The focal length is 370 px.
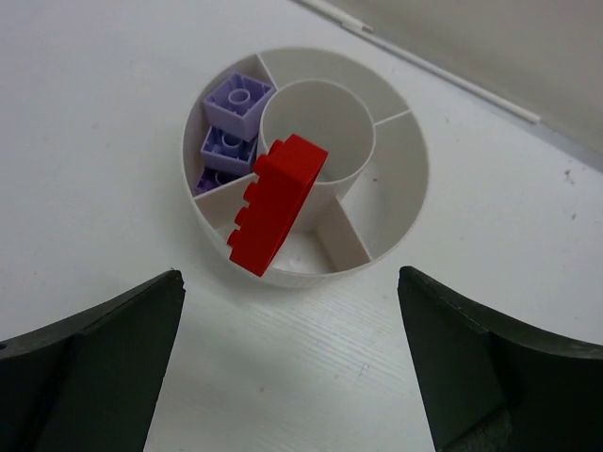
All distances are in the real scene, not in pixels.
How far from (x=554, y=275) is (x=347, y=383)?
212mm

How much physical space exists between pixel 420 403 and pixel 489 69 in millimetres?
326

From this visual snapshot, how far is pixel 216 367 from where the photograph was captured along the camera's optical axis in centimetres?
26.6

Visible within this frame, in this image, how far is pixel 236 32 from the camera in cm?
34.7

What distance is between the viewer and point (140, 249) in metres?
0.28

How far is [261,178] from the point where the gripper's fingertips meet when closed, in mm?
43

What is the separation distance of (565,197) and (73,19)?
1.579ft

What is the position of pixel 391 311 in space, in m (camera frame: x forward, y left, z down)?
(0.297, -0.070, 0.066)

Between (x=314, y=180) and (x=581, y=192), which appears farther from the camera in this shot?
(x=581, y=192)

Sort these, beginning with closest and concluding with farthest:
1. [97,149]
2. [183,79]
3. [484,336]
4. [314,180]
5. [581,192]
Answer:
[484,336], [314,180], [97,149], [183,79], [581,192]

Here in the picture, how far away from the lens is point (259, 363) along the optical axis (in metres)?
0.27

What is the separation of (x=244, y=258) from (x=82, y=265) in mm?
158

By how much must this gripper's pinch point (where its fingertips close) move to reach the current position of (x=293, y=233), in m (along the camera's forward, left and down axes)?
(0.138, 0.003, -0.016)

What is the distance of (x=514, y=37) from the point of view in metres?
0.34

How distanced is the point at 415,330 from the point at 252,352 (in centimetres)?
17.4

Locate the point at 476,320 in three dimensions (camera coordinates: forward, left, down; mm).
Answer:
(89, -42, 22)

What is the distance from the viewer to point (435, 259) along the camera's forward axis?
315 mm

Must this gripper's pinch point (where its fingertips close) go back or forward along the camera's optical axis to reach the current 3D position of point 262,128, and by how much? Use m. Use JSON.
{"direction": "forward", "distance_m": 0.041}

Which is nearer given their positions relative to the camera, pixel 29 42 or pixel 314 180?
pixel 314 180

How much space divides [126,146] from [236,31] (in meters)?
0.15

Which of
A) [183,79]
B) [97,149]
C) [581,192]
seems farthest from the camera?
[581,192]

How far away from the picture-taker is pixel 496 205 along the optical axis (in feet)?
1.11

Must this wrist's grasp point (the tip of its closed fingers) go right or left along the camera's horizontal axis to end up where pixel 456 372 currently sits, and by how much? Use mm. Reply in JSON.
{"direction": "right", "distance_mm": 44}

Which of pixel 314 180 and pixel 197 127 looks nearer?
pixel 314 180

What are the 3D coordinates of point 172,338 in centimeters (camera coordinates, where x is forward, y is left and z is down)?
(13.7, 4.8, 4.1)

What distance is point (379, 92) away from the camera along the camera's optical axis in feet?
0.80

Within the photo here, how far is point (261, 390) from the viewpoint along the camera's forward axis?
267mm
